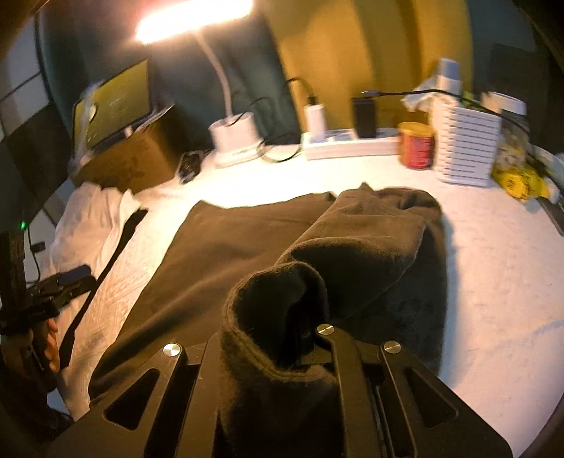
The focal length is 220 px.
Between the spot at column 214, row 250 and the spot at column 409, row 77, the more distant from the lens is the spot at column 409, row 77.
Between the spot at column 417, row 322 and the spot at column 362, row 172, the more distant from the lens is the spot at column 362, row 172.
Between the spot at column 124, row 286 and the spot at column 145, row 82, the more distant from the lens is the spot at column 145, row 82.
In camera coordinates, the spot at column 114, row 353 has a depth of 135 millimeters.
